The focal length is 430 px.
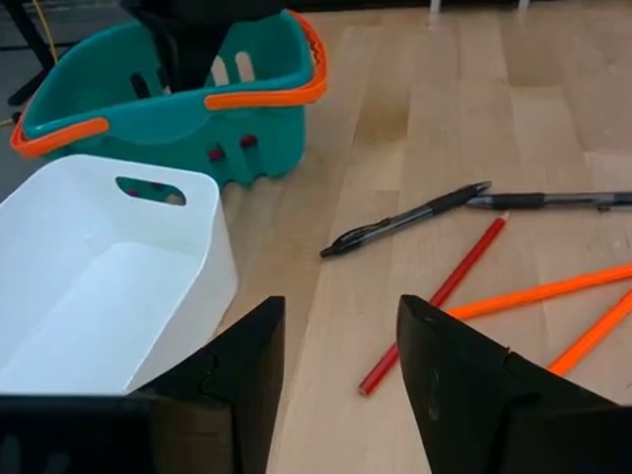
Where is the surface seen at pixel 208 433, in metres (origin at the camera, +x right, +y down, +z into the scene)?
(-0.012, 0.021, 0.045)

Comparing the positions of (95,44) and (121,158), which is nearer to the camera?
(121,158)

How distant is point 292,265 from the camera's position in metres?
0.305

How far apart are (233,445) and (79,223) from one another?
29.8cm

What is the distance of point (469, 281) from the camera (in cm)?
28.0

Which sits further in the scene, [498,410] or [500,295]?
[500,295]

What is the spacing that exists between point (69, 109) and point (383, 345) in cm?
31.9

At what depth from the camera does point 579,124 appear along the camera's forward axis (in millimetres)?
375

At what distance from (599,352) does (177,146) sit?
0.297 meters

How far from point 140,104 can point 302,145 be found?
0.130 metres

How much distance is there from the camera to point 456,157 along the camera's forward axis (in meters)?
0.364

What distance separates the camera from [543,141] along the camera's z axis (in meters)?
0.364

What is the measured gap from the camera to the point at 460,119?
39.9cm

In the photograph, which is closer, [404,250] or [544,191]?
[404,250]

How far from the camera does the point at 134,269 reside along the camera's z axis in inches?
12.30

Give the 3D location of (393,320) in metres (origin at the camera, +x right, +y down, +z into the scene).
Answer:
(0.048, 0.052, 0.267)

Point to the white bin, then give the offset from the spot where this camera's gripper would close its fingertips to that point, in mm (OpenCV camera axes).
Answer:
(79, 290), offset (-179, 19, 194)

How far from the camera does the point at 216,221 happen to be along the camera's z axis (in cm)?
24.5
